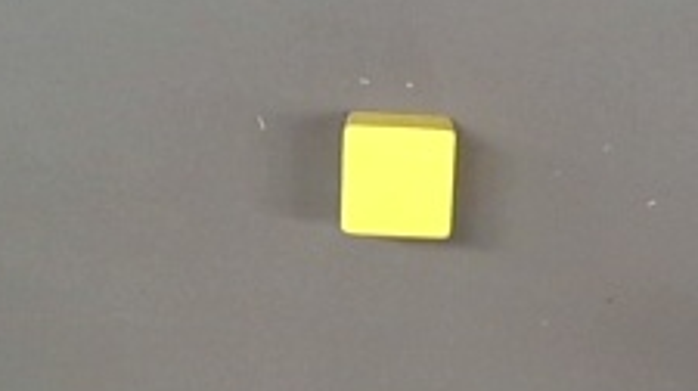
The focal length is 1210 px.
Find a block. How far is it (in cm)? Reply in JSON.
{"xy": [398, 159], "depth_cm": 53.4}
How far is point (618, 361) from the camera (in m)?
0.602
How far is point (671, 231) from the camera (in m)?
0.586
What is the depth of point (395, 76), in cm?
57.3
